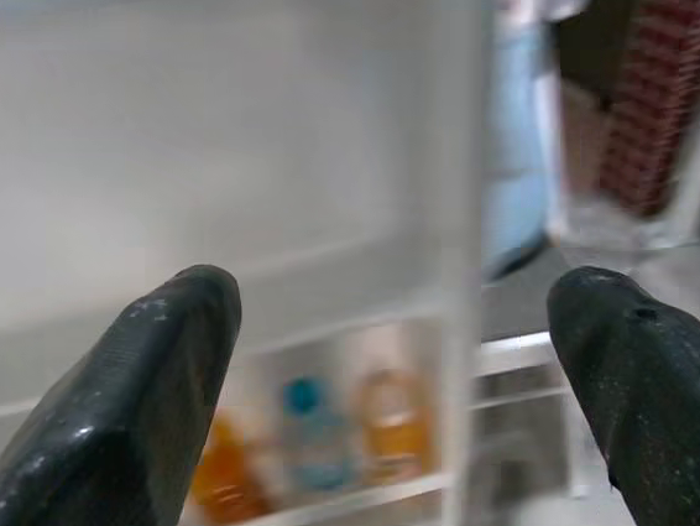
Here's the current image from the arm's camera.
how about point (306, 446), is it farther than 29 cm from the camera
A. No B. Yes
=> B
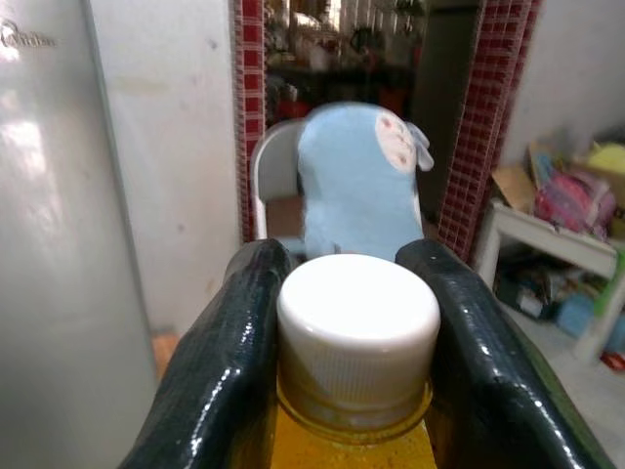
how about point (203, 24), is it farther than 140 cm from the camera
A. Yes B. No
=> B
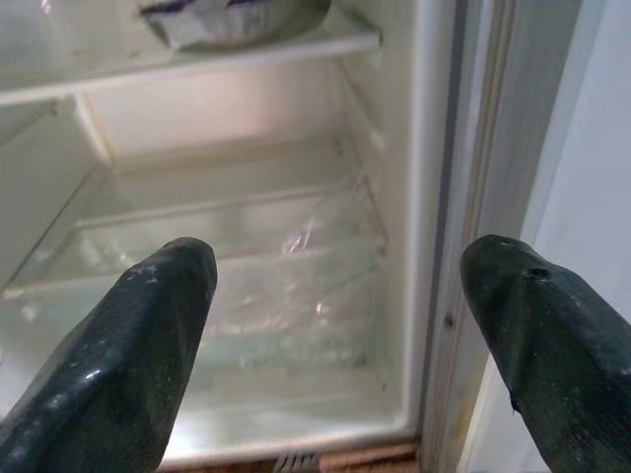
how about point (310, 101), is it farther than 140 cm from the camera
A. Yes B. No
=> B
